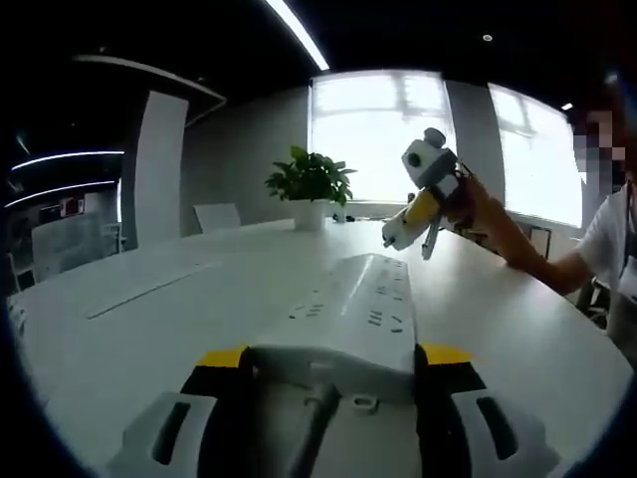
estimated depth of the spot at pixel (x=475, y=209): 0.28 m
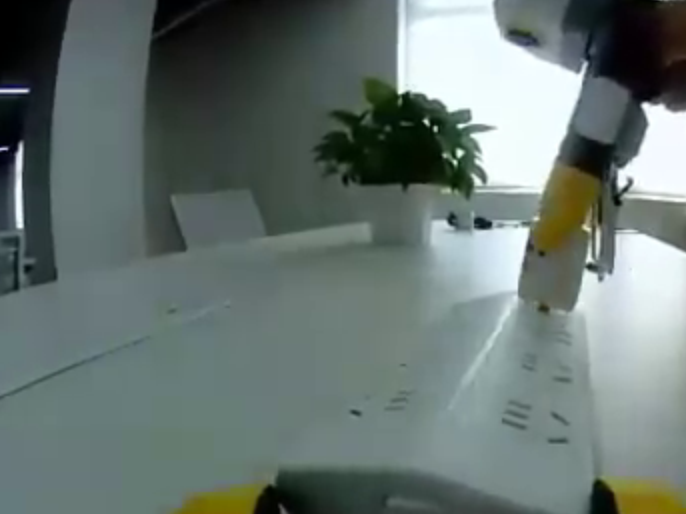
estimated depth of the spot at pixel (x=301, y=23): 2.63 m
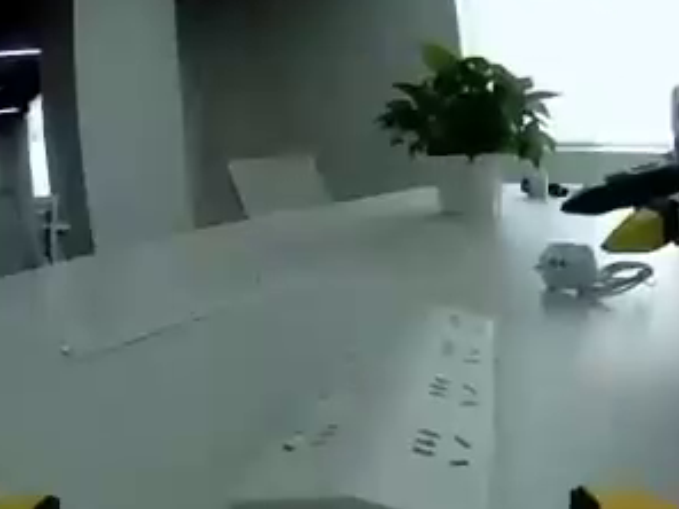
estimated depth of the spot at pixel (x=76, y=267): 0.75 m
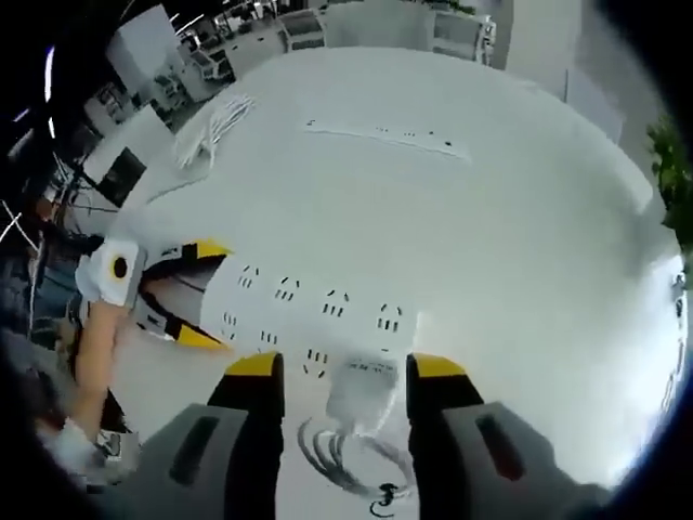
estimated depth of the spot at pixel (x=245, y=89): 0.49 m
